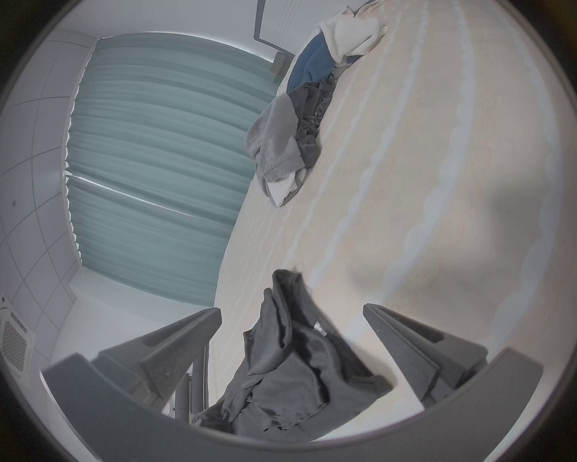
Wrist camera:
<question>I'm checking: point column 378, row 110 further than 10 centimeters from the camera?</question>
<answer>Yes.</answer>
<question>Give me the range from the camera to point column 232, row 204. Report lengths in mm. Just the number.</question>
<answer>1585</answer>
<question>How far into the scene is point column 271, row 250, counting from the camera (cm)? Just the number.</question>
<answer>33.5</answer>
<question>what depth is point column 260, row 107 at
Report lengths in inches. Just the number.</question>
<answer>46.4</answer>
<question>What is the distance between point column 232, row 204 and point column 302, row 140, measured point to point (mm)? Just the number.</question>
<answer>1465</answer>
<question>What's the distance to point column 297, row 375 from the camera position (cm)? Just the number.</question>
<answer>12.8</answer>
